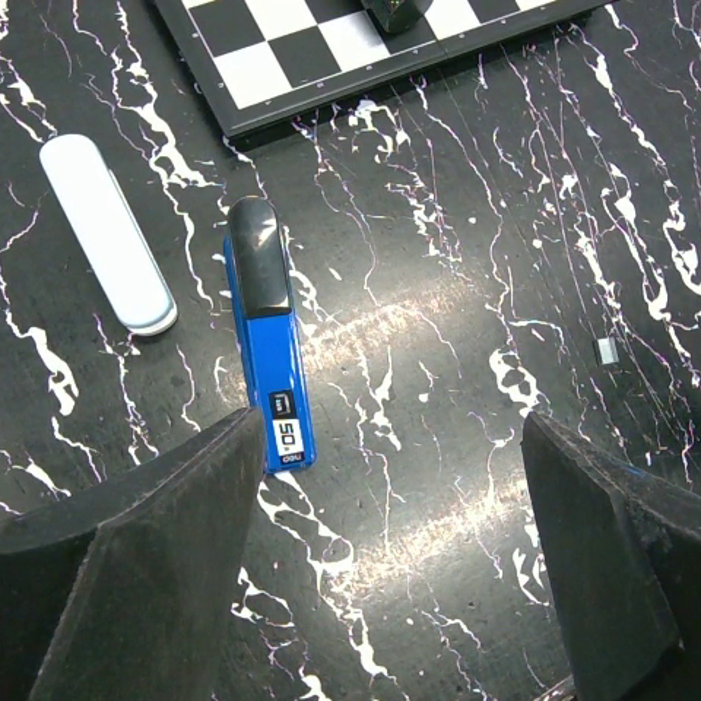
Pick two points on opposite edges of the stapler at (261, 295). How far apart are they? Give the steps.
Actual span ≈ 14.5 cm
Endpoints: (245, 197), (291, 469)
Span in the image = √((291 - 245)² + (469 - 197)²) = 276 px
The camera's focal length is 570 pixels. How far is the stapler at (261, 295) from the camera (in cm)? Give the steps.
Depth = focal length × actual span / span in the image = 570 × 14.5 / 276 = 29.9 cm
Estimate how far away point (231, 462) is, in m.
0.12
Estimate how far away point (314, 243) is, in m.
0.36
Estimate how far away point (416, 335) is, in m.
0.37
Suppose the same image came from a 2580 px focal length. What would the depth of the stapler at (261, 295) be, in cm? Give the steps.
Depth = focal length × actual span / span in the image = 2580 × 14.5 / 276 = 135.5 cm
